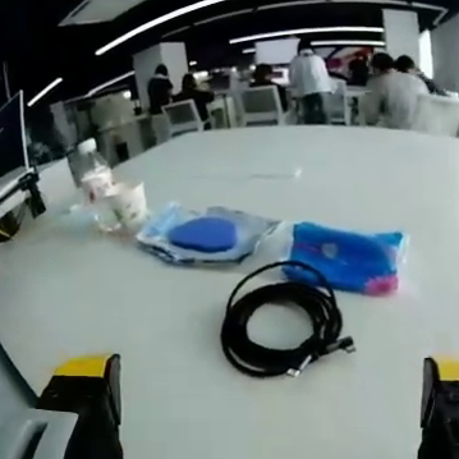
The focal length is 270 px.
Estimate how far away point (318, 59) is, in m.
2.321
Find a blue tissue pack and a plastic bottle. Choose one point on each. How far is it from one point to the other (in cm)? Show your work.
Blue tissue pack: at (357, 261), depth ≈ 30.1 cm
Plastic bottle: at (95, 174), depth ≈ 40.1 cm
Offset in the image plane ≈ 43.3 cm
Depth offset = 40.1 - 30.1 = 10.0 cm
Straight-line distance = √(offset in the image plane² + depth offset²) = √(43.3² + 10.0²) = 44.4 cm
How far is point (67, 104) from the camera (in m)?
3.660
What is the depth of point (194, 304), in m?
0.285
